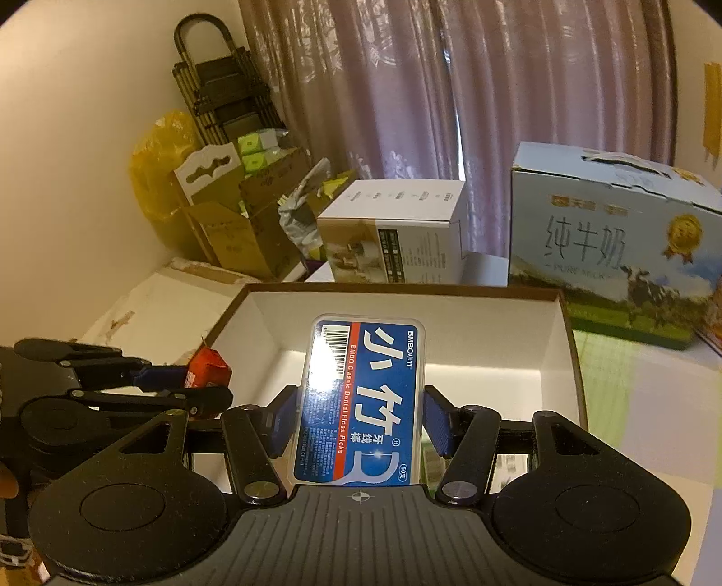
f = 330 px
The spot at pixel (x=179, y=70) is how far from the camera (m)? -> 1.137
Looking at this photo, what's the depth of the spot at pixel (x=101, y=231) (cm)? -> 116.7
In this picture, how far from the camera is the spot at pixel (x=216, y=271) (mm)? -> 1286
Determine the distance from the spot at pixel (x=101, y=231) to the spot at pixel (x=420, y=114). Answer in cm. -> 148.6
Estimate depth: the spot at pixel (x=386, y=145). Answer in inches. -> 54.4
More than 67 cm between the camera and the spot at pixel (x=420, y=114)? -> Yes
